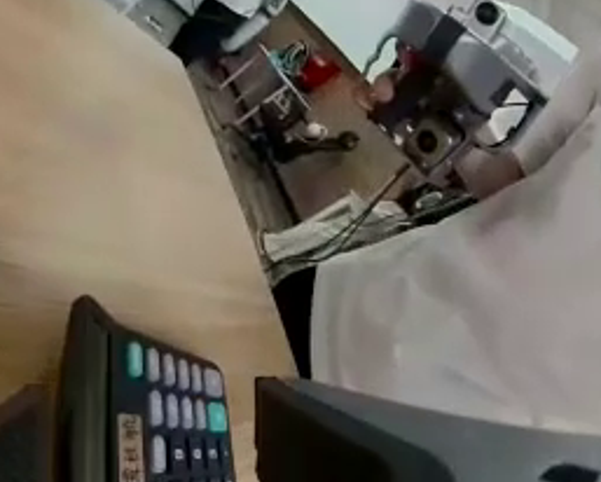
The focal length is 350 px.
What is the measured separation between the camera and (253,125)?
363.1 centimetres

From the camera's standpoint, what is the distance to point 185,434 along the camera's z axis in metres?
0.170

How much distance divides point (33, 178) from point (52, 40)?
0.627 ft

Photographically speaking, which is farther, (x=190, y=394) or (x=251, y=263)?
(x=251, y=263)

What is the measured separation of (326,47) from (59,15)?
13.866 feet

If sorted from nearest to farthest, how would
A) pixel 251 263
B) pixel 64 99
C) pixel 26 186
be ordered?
pixel 26 186, pixel 64 99, pixel 251 263

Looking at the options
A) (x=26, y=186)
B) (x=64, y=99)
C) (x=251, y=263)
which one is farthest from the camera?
(x=251, y=263)

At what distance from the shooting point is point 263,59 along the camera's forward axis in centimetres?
391.3

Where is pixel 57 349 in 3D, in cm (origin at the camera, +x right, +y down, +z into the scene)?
(-11.8, 5.9, 14.6)

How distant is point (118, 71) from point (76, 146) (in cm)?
18.1

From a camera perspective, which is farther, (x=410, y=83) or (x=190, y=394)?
(x=410, y=83)

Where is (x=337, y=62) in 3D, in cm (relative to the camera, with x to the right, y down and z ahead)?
(51.9, -198.0, 390.5)

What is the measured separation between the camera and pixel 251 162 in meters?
3.431

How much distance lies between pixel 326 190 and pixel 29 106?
3.485 meters

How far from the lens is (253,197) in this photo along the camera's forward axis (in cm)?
300.6

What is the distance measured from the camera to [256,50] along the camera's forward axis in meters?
4.014

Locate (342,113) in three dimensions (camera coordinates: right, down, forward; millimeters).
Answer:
(487, -1314, 3760)

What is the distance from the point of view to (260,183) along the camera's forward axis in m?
3.353

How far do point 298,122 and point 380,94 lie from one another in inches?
138.20

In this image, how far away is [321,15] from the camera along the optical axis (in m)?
4.069

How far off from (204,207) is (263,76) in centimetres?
392.6

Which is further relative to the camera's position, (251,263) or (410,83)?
(251,263)

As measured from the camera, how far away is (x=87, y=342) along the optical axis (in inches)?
5.23
